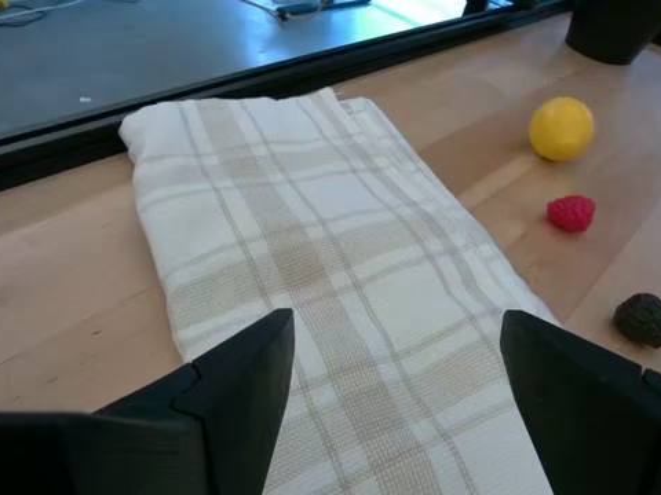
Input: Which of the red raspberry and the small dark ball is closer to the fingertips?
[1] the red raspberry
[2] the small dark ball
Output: [2] the small dark ball
